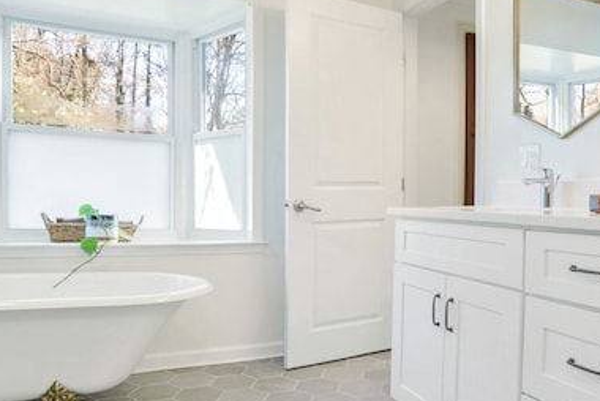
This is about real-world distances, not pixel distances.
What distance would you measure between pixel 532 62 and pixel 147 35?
8.03 feet

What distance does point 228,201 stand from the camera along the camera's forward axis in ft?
11.1

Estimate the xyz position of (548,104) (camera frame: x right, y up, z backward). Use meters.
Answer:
(1.03, 0.40, -2.05)

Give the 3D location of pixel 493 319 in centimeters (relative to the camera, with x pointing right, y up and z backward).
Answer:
(58, -36, -150)

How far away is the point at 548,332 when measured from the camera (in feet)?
4.28

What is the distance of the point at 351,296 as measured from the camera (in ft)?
9.88

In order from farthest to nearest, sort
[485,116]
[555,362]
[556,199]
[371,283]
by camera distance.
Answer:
[371,283] → [485,116] → [556,199] → [555,362]

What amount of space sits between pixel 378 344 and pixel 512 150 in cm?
147

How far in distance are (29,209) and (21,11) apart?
1146 mm

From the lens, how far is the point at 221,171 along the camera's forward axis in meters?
3.40

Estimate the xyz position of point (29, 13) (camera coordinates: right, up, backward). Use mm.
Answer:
(-1560, 1096, -3281)

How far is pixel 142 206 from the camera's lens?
3.46 m

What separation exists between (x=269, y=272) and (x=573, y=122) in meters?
1.89

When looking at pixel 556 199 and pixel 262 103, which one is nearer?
pixel 556 199

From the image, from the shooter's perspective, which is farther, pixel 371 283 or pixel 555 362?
pixel 371 283

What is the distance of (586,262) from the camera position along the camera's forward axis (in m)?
1.19

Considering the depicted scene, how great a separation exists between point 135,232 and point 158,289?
703 millimetres

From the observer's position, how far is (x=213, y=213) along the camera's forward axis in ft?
11.3

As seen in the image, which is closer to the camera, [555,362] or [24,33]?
[555,362]

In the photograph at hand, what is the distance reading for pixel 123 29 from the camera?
137 inches

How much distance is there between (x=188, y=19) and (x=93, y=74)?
0.68 metres

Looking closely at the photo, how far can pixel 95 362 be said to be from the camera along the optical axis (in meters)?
2.14

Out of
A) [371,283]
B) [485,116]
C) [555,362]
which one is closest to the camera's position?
[555,362]
